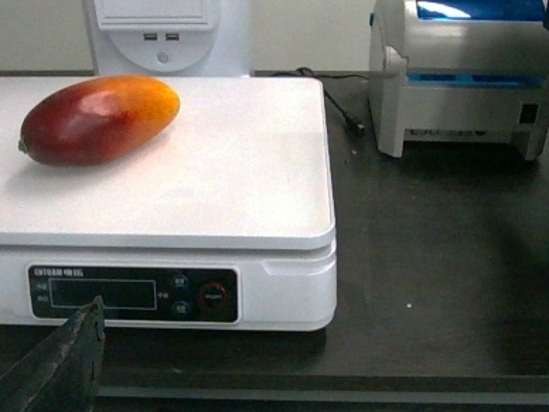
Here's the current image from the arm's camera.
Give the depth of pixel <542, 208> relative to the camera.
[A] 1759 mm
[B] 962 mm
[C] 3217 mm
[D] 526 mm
[D]

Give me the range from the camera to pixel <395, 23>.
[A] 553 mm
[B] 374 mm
[A]

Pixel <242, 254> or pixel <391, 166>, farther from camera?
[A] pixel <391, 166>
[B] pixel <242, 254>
[A]

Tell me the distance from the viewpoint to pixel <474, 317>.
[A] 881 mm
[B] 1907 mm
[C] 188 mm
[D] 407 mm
[D]

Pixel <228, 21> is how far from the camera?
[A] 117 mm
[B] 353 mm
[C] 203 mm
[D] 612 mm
[D]

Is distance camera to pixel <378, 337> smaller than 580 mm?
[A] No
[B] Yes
[B]

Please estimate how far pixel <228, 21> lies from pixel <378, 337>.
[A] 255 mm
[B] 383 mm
[B]

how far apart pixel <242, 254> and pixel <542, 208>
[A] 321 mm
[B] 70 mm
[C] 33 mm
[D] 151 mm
[A]

